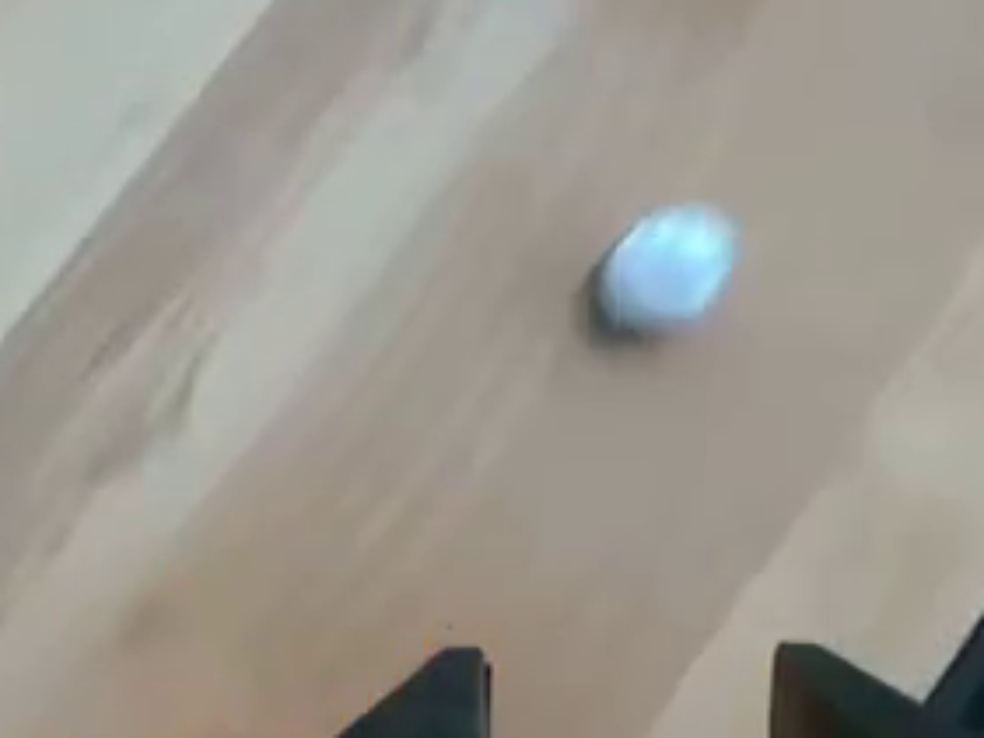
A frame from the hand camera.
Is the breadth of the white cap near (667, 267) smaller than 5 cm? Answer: yes
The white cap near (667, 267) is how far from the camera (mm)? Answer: approx. 206 mm
